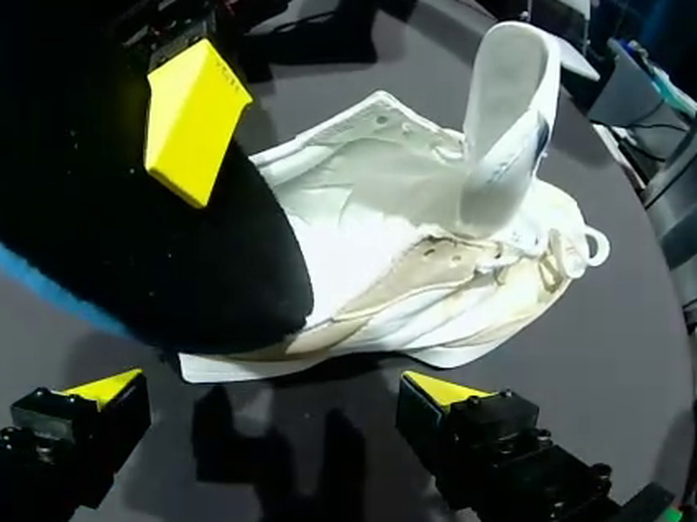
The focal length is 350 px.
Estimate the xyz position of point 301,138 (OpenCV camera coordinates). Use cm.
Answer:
(-1.9, -5.2, 14.1)

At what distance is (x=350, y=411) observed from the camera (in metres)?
0.188

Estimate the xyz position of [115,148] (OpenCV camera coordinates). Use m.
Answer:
(-0.046, -0.023, 0.056)

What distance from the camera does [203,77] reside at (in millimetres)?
72

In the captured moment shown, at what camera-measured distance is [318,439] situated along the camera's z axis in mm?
179

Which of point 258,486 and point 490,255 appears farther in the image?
point 258,486

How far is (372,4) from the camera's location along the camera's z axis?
412 millimetres

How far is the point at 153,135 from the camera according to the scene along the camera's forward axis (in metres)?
0.065

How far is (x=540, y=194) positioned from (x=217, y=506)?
260mm

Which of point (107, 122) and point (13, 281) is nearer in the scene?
point (107, 122)

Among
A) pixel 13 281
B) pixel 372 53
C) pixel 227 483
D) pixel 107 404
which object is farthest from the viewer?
pixel 372 53

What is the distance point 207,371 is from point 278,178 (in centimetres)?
11.2

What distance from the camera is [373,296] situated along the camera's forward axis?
0.121 metres

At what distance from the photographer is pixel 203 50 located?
0.072 m

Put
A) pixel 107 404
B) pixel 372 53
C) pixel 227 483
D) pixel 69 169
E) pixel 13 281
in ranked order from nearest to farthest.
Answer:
pixel 69 169
pixel 107 404
pixel 227 483
pixel 13 281
pixel 372 53

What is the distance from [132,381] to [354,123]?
122 millimetres

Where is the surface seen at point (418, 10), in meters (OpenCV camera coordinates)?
(0.123, -0.374, 0.421)

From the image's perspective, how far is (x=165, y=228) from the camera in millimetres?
67

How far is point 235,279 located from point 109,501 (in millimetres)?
188

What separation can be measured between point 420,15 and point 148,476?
0.598m

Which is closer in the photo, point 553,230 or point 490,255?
point 490,255

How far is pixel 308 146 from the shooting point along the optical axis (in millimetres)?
142

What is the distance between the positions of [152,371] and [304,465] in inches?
4.19
